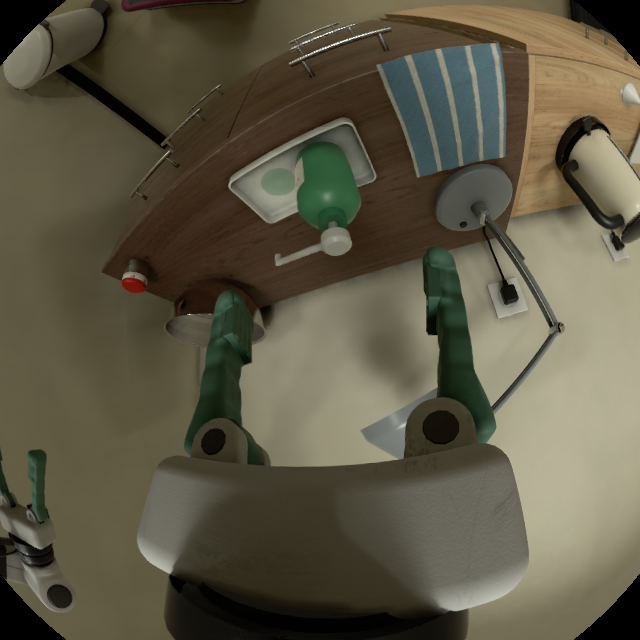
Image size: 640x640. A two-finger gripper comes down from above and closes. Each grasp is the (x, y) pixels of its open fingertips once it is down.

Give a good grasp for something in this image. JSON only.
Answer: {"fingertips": [[120, 271], [152, 279]]}

